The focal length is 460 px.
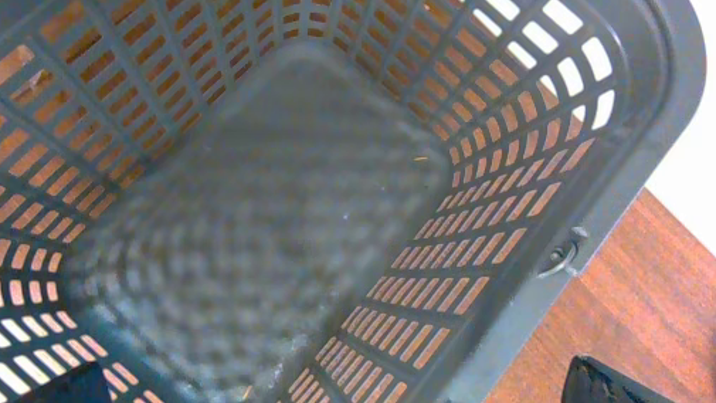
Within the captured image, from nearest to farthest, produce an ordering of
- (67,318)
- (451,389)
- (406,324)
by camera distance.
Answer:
(451,389) → (406,324) → (67,318)

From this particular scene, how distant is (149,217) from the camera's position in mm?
435

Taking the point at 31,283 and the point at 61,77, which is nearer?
the point at 61,77

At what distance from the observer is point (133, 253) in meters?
0.427

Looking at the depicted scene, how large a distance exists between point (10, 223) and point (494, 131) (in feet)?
1.287

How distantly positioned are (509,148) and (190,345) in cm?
33.5

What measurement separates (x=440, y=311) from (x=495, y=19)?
20.0 centimetres

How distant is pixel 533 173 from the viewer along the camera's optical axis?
300 millimetres

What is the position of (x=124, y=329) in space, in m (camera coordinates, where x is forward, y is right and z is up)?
(0.412, -0.217, -0.119)

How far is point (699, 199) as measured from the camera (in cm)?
53.1

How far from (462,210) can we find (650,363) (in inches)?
12.77

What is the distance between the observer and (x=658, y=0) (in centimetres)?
23.6

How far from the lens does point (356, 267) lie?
0.457 meters

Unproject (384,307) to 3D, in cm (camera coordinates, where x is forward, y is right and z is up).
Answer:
(36.2, 2.1, -8.4)

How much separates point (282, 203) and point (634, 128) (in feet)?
1.025

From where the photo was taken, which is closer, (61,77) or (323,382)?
(61,77)

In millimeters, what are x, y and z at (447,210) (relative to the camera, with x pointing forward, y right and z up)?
(432, 83, -9)

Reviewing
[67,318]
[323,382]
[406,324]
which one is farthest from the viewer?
[67,318]

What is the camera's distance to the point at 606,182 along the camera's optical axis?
224 millimetres

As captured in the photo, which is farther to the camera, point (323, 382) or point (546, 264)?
point (323, 382)

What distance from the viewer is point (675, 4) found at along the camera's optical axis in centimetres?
23.7

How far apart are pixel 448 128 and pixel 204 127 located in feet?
0.801

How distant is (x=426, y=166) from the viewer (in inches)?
19.34
